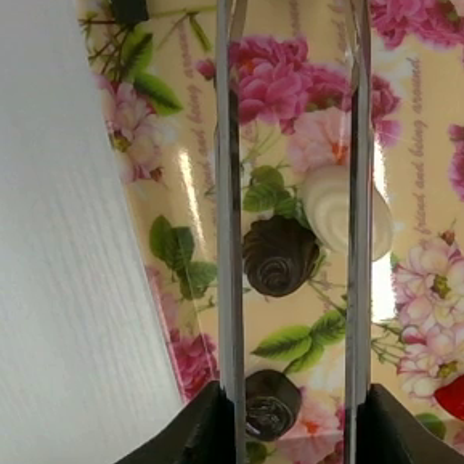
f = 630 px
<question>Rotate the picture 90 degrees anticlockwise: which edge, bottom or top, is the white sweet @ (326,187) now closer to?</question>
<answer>Top</answer>
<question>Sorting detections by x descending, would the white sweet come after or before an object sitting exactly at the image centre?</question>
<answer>Before</answer>
